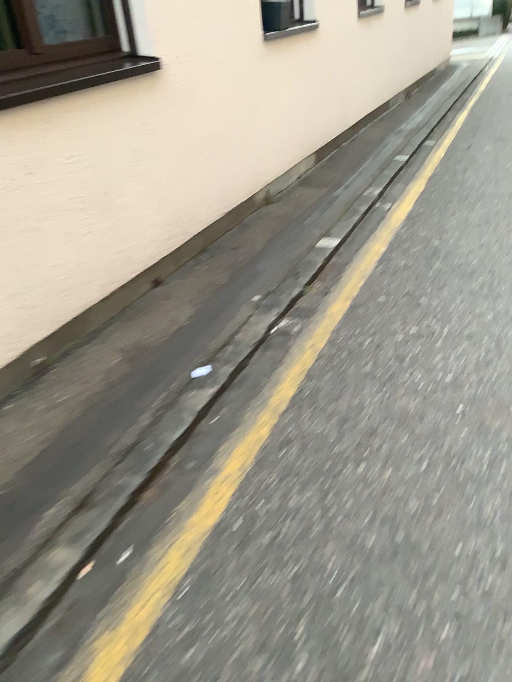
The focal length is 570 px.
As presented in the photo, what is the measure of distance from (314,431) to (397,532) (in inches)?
19.5

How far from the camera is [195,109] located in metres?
3.18

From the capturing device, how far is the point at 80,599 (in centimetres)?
143

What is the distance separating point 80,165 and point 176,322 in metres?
0.80

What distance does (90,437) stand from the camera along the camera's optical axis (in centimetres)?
196

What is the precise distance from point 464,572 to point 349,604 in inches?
11.8

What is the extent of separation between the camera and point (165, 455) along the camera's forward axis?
6.21 ft

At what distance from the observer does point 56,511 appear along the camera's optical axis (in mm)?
1676

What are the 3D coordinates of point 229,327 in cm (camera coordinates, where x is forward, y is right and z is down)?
(262, -12, -3)

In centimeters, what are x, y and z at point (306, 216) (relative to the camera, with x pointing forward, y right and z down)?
(400, 37, -83)

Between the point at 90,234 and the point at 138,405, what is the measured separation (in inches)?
33.9

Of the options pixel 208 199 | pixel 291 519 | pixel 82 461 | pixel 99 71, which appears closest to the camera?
pixel 291 519

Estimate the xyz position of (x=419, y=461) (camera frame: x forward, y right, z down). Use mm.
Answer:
(1762, 509, 396)

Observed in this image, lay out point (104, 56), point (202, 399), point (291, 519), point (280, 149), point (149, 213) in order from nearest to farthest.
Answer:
point (291, 519) < point (202, 399) < point (104, 56) < point (149, 213) < point (280, 149)

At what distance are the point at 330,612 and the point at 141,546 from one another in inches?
21.9

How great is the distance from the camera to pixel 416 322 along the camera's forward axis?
8.35 ft

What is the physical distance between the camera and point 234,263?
3248mm

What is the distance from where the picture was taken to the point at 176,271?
10.5 ft

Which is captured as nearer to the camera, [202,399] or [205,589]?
[205,589]

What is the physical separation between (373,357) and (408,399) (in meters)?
0.32

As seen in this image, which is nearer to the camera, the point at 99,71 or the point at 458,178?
the point at 99,71

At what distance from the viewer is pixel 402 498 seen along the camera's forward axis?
1637mm

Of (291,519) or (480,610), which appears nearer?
(480,610)
